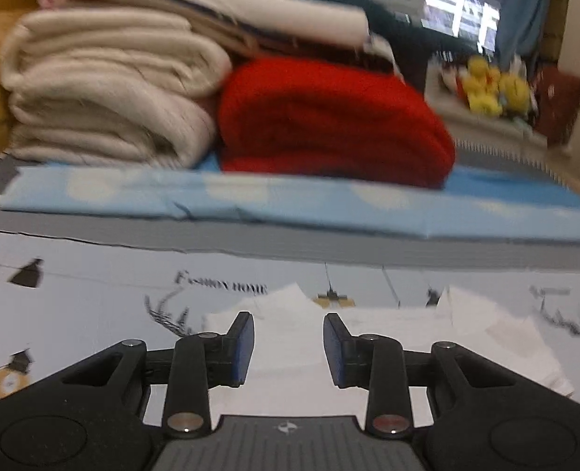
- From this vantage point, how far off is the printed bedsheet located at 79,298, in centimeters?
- 39.3 centimetres
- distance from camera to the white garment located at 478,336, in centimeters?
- 42.9 centimetres
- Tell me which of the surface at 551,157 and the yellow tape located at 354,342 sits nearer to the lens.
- I can't spot any yellow tape.
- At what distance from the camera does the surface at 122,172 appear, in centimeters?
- 65.1 centimetres
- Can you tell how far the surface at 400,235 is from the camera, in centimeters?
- 63.3 centimetres
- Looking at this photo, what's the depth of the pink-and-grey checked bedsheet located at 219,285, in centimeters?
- I can't find the pink-and-grey checked bedsheet in this picture.
